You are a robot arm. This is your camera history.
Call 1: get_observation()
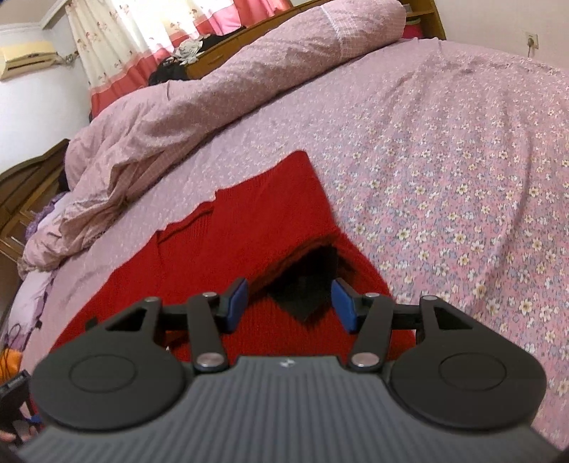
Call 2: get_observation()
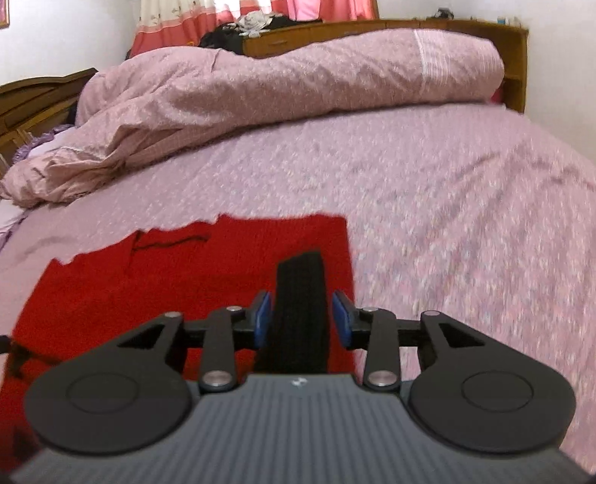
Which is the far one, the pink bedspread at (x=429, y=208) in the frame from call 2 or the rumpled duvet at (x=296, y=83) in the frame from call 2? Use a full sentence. Seen from the camera, of the pink bedspread at (x=429, y=208) in the frame from call 2 and the rumpled duvet at (x=296, y=83) in the frame from call 2 the further one is the rumpled duvet.
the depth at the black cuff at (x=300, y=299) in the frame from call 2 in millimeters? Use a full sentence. The distance from the camera to the black cuff at (x=300, y=299) in the frame from call 2 is 180 mm.
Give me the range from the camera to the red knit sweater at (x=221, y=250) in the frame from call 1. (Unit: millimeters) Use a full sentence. The camera sees the red knit sweater at (x=221, y=250) in the frame from call 1 at a depth of 287 mm.
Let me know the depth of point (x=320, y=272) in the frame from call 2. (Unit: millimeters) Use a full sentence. Point (x=320, y=272) in the frame from call 2 sits 203 mm from the camera.
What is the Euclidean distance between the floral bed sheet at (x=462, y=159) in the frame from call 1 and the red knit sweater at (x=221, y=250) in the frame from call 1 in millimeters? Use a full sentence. The floral bed sheet at (x=462, y=159) in the frame from call 1 and the red knit sweater at (x=221, y=250) in the frame from call 1 sit about 275 mm from each other.
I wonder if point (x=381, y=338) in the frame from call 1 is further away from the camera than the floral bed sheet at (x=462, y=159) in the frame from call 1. No.
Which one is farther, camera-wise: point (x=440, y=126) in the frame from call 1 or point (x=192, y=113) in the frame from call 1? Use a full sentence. Given point (x=440, y=126) in the frame from call 1 and point (x=192, y=113) in the frame from call 1, the farther one from the lens is point (x=192, y=113) in the frame from call 1.
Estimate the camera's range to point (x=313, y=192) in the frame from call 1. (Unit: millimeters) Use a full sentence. The camera is separated from point (x=313, y=192) in the frame from call 1 by 263 mm.
